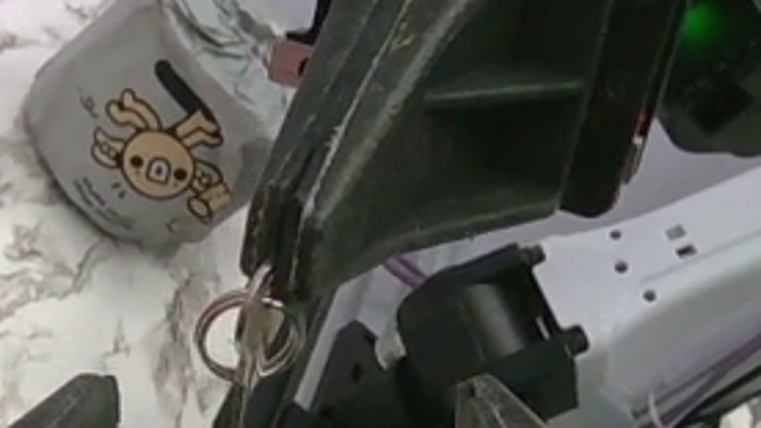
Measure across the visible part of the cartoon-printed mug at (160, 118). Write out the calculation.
Physical span: about 13.2 cm
Edge pixels: (70, 198), (271, 22)
Span in pixels = sqrt((271 - 70)^2 + (198 - 22)^2) = 267 px
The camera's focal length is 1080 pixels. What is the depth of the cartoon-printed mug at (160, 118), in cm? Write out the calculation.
Depth = focal length * physical span / span in pixels = 1080 * 13.2 / 267 = 53.4 cm
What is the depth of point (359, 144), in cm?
14.8
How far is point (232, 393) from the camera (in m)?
0.556
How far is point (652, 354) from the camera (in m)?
0.496
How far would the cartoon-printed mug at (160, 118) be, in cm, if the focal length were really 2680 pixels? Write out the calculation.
Depth = focal length * physical span / span in pixels = 2680 * 13.2 / 267 = 132.5 cm
